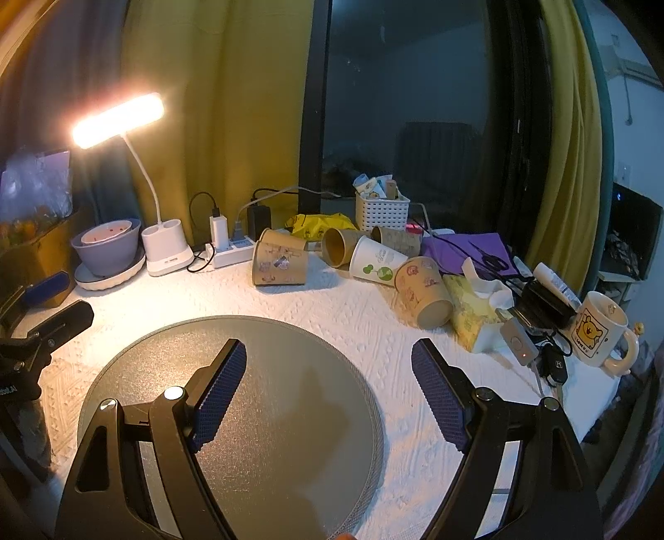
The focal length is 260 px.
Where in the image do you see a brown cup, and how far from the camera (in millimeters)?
[424, 292], 301 millimeters

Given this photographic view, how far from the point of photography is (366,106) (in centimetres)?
58.4

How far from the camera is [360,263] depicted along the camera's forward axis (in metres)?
0.395

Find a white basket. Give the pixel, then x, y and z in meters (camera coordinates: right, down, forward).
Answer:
[382, 212], at (0.105, -0.118, 0.484)

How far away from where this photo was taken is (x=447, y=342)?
0.290 metres

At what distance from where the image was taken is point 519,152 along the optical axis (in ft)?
2.314

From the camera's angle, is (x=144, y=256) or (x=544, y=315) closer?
(x=544, y=315)

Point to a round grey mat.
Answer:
(233, 407)

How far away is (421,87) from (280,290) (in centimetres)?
77.8

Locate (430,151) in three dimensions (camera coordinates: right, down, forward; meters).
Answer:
(0.352, -0.419, 0.769)

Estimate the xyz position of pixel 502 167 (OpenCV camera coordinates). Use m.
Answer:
(0.717, -0.434, 0.815)

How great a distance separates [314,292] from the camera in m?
0.392

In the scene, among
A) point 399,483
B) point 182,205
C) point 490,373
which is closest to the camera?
point 399,483

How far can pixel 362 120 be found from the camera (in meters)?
0.600

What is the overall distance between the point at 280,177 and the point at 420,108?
1.830 feet

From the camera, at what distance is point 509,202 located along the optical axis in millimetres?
809

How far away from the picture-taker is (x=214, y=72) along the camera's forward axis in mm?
331

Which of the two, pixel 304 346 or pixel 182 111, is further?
pixel 182 111

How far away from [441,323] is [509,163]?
0.868 m

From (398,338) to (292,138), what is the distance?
39.9 cm
